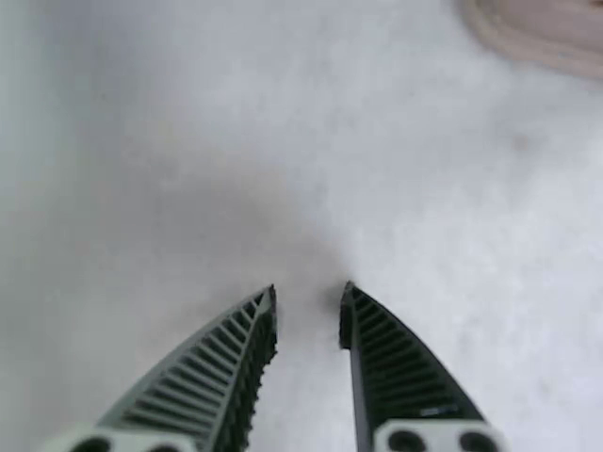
Q1. Of the two, the beige basket @ column 546, row 27 and the spot at column 203, row 194, which is closest to the camera? Answer in a sentence.
A1. It's the beige basket @ column 546, row 27.

Q2. Ranking the spot at column 138, row 298 and the spot at column 440, row 81 by distance from the camera, which comes out farther? Answer in a sentence.
A2. The spot at column 138, row 298 is farther.

Q3. What is the depth value of the spot at column 239, row 60, in centimetres? Answer in a sentence.
A3. It's about 12.1 cm away.

